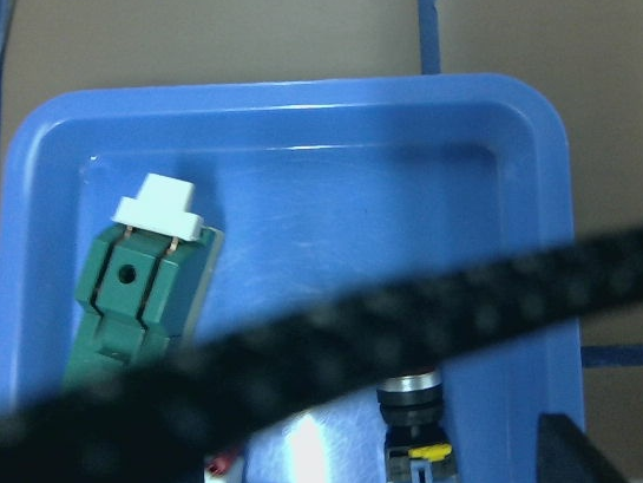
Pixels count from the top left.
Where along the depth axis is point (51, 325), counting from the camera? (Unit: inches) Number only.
10.3
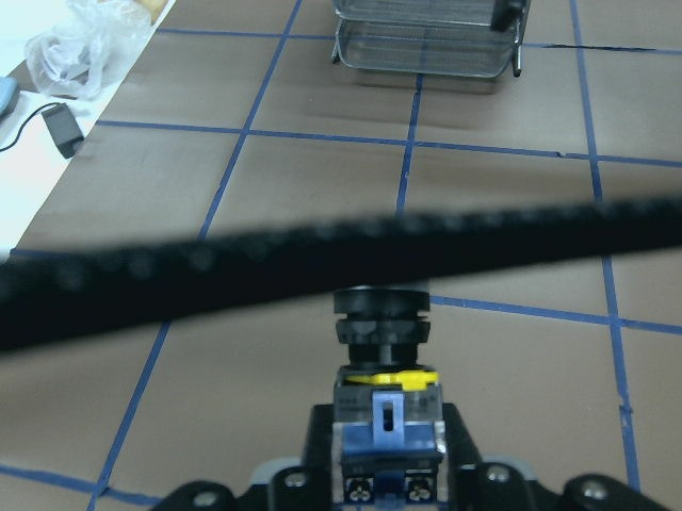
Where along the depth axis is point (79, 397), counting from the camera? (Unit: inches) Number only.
20.1
